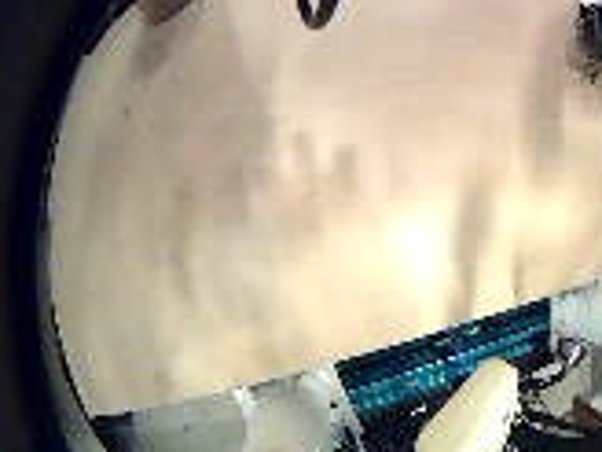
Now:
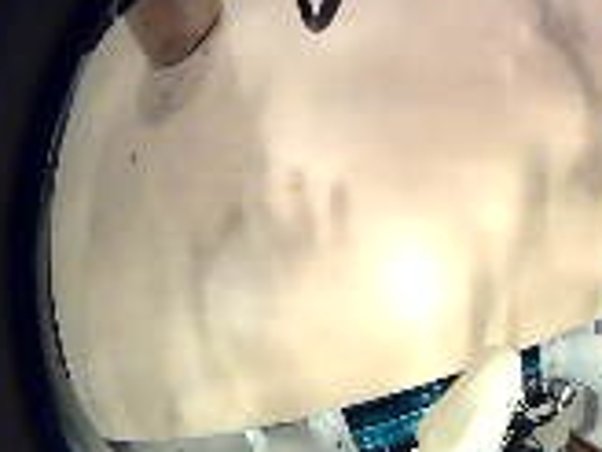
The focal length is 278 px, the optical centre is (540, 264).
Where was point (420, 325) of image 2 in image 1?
[420, 280]
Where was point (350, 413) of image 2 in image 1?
[345, 370]
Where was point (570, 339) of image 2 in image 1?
[581, 296]
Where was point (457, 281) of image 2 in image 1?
[458, 233]
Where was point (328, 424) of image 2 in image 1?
[321, 382]
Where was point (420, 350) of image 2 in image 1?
[419, 307]
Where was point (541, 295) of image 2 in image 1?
[548, 252]
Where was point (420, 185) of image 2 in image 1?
[418, 131]
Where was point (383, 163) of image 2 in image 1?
[379, 108]
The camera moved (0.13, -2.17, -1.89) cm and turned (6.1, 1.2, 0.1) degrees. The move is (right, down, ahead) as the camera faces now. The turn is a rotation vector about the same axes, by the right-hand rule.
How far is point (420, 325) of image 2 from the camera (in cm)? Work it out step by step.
Match in image 1: (420, 280)
Lens distortion: too large to triangulate
Depth ≈ 29.8 cm
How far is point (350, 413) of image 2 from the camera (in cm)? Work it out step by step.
Match in image 1: (345, 370)
Lens distortion: too large to triangulate
Depth ≈ 29.7 cm
